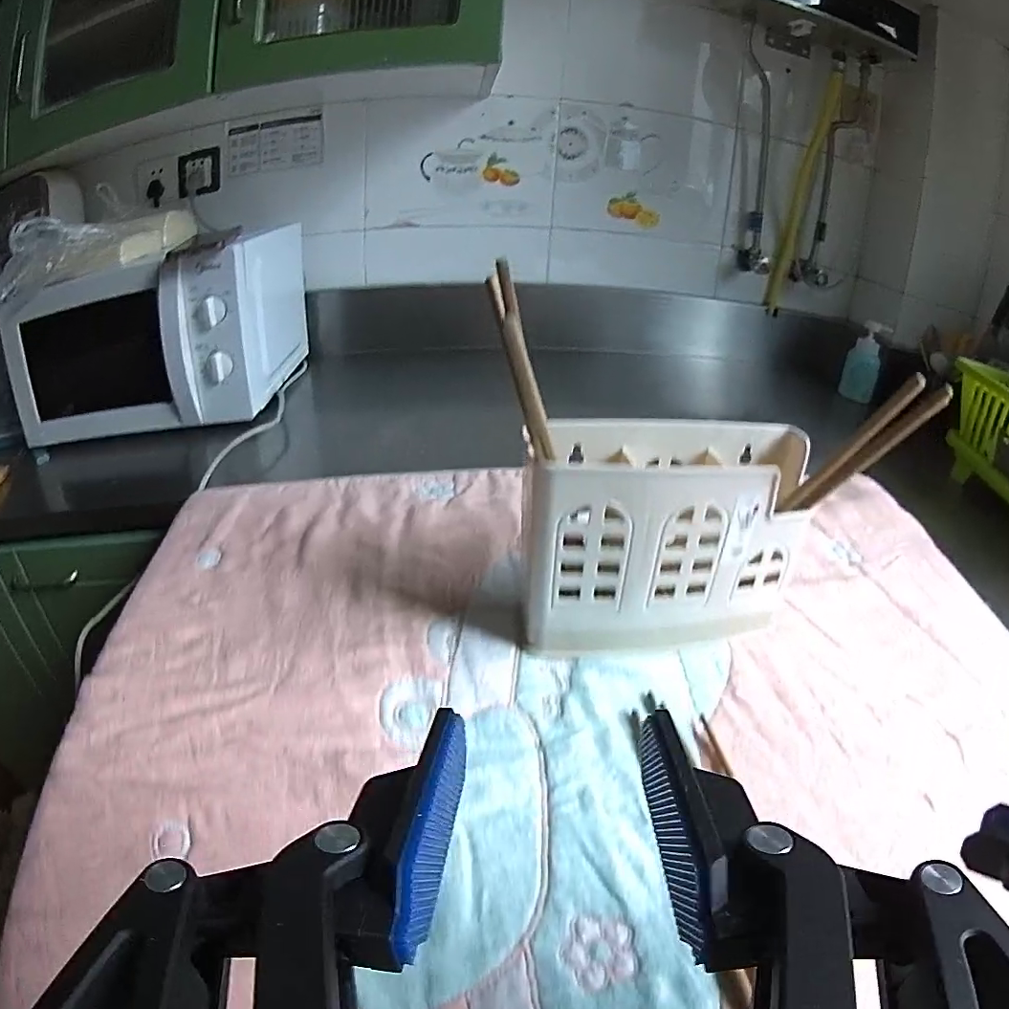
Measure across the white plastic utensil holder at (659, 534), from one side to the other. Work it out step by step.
Actual span ≈ 15.5 cm
Opposite edges: (666, 421), (666, 647)
Span in pixels = 647 - 421 = 226 px
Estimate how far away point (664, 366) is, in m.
1.007
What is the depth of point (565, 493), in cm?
32.4
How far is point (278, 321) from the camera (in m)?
0.741
